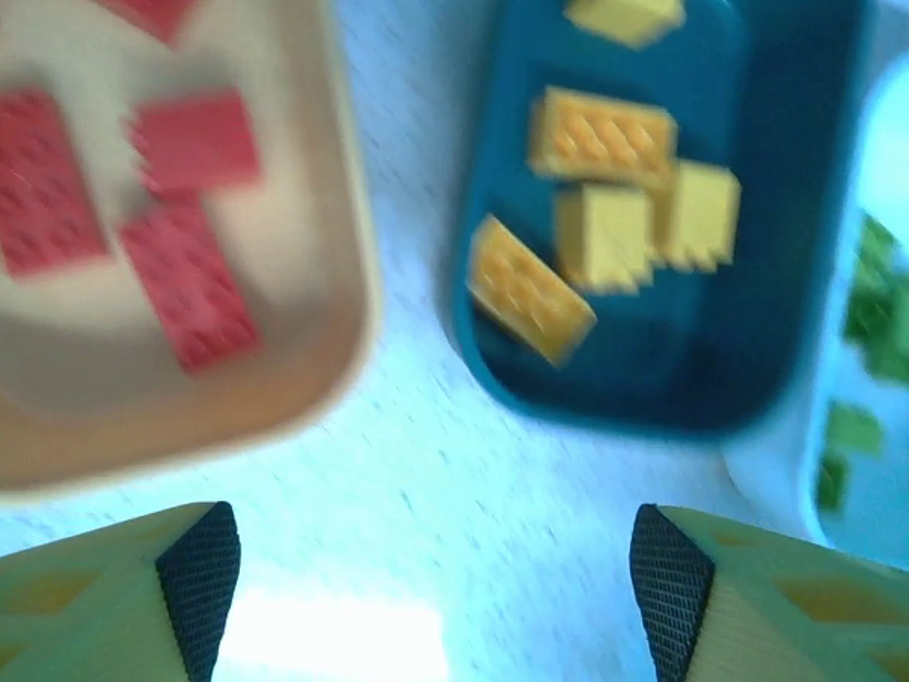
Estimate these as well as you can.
To line the gripper up with the small red plastic brick at x=171, y=243, it needs to move 102 millimetres to the left.
The distance between the camera and the red lego at x=12, y=135 comes out to 208 millimetres.
To bring the tool in line with the red lego at x=12, y=135, nudge it left.
